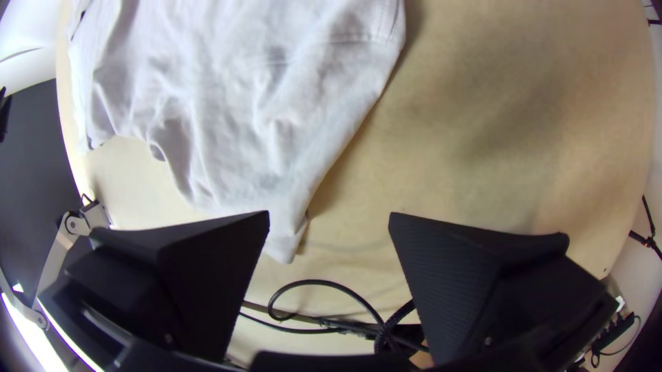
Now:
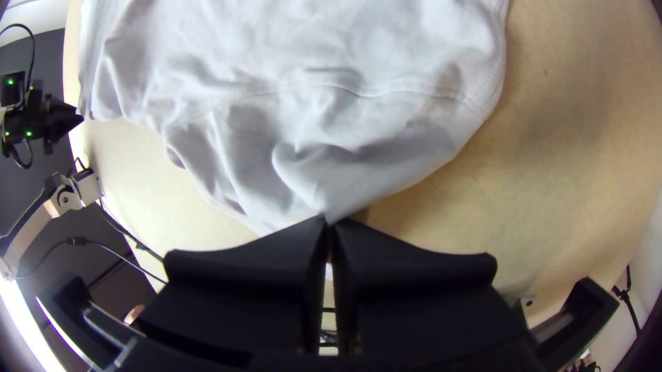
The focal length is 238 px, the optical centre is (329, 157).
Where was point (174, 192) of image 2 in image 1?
[165, 195]
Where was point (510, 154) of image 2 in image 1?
[445, 80]
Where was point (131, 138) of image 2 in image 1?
[125, 156]
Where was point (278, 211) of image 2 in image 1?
[239, 180]
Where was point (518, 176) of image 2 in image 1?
[463, 101]
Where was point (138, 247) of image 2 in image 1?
hidden
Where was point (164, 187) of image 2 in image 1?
[157, 193]
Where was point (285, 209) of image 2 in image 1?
[244, 176]
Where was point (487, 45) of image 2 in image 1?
out of view
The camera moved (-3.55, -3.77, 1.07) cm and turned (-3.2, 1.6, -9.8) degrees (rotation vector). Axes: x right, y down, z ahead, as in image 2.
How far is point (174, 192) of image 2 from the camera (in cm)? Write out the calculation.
In image 1: (165, 195)
Lens distortion: too large to triangulate
Estimated depth ≈ 20.5 cm
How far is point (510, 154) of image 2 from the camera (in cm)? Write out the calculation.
In image 1: (445, 80)
Lens distortion: too large to triangulate
Estimated depth ≈ 10.9 cm
